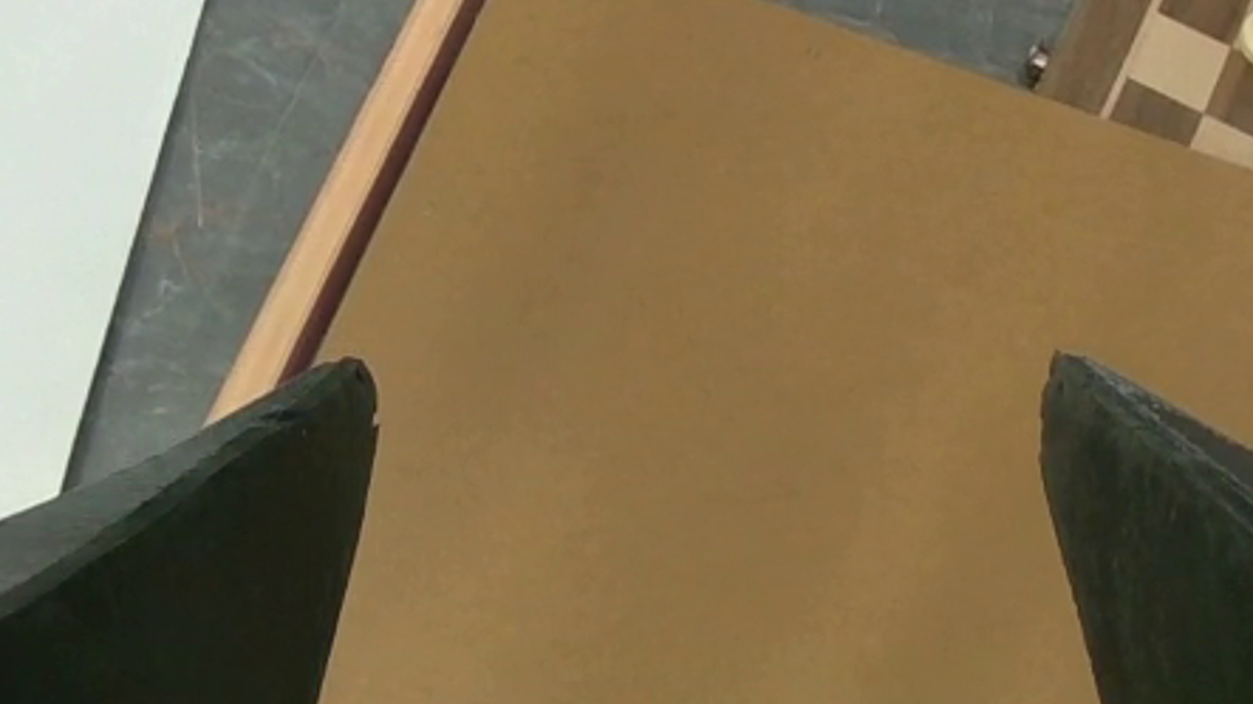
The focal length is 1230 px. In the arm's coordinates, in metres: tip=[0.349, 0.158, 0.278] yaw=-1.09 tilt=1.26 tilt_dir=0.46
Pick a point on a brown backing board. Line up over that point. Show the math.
Brown backing board: pixel (714, 682)
Spot straight below the gripper: (663, 587)
Offset right in the image ≈ 0.016 m
Offset up in the image ≈ -0.028 m
Image right, in the arm's axes = (cos(yaw), sin(yaw)) = (cos(-1.09), sin(-1.09)) = (0.462, -0.887)
Image up, in the arm's axes = (-sin(yaw), cos(yaw)) = (0.887, 0.462)
Move = offset right · image right + offset up · image up = 0.016 · (0.462, -0.887) + (-0.028) · (0.887, 0.462) = (-0.017, -0.027) m
Target = tip + move = (0.349, 0.158) + (-0.017, -0.027) = (0.332, 0.131) m
Length of the move = √((-0.017)² + (-0.027)²) = 0.032 m
Lined up before the move (within 0.02 m)? 0.032 ≥ 0.02, so no
